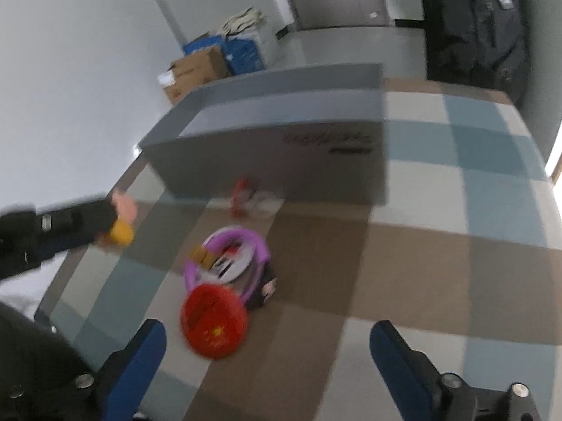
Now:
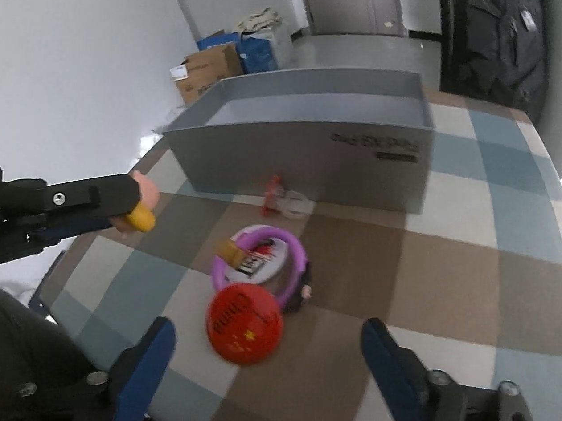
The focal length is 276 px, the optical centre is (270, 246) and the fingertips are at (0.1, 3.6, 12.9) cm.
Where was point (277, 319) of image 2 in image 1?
[242, 315]
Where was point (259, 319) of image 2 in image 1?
[226, 316]
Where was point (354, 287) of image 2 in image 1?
[317, 281]
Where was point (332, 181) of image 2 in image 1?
[296, 180]
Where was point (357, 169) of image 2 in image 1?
[315, 167]
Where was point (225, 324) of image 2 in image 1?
[197, 322]
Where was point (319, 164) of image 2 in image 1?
[279, 165]
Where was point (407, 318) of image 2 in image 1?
[370, 309]
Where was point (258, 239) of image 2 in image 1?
[226, 240]
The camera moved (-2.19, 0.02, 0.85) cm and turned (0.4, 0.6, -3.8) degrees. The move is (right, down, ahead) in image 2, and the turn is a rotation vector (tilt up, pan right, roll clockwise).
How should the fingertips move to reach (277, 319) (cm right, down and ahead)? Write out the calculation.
In image 1: (242, 315)
Lens distortion: small
Without the rotation = (242, 315) rotated by (-0.4, -0.6, 3.8) degrees = (234, 315)
Disparity in x = 234 - 277 = -43 px
Pixels from centre = 234 - 270 = -36 px
Depth = (focal length * move right - pixels from centre * move ahead) / disparity = (276 * (-2.19) - (-36) * 0.85) / (-43) = (-604.44 - (-30.6)) / (-43) = -573.84 / (-43) = 13.3 cm
Right of the camera = (x - centre x) * depth / focal length = (277 - 270) * 13.3 / 276 = 0.3 cm
Down from the camera = (y - centre y) * depth / focal length = (319 - 246) * 13.3 / 276 = 3.5 cm
From the fingertips = (right, down, depth) - fingertips = (0.3, 3.5, 13.3) - (0.1, 3.6, 12.9) = (0.2, -0.1, 0.4) cm
Between the fingers? yes
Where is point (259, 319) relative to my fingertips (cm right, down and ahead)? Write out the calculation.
In image 1: (226, 316)
Lens distortion: small
Without the rotation = (226, 316) rotated by (-0.4, -0.6, 3.8) degrees = (218, 315)
Disparity in x = 218 - 259 = -41 px
Pixels from centre = 218 - 270 = -52 px
Depth = (focal length * move right - pixels from centre * move ahead) / disparity = (276 * (-2.19) - (-52) * 0.85) / (-41) = (-604.44 - (-44.2)) / (-41) = -560.24 / (-41) = 13.7 cm
Right of the camera = (x - centre x) * depth / focal length = (259 - 270) * 13.7 / 276 = -0.5 cm
Down from the camera = (y - centre y) * depth / focal length = (319 - 246) * 13.7 / 276 = 3.6 cm
From the fingertips = (right, down, depth) - fingertips = (-0.5, 3.6, 13.7) - (0.1, 3.6, 12.9) = (-0.6, 0.0, 0.8) cm
Between the fingers? maybe
